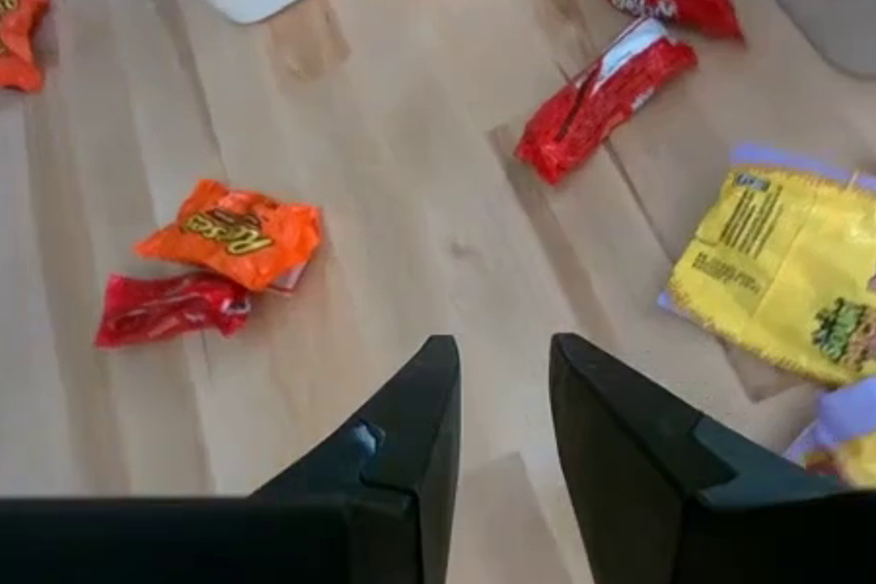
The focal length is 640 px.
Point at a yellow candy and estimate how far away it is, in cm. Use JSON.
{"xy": [808, 269], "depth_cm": 22.2}
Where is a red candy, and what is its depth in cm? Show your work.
Location: (606, 94)
Opposite edges: (528, 165), (670, 37)
Span in pixels = sqrt((670 - 528)^2 + (165 - 37)^2) = 191 px
True span ≈ 7.8 cm
Distance = focal length * true span / span in pixels = 640 * 7.8 / 191 = 26.1 cm
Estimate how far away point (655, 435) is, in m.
0.071
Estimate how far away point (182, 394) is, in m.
0.302
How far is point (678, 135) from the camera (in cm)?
26.6
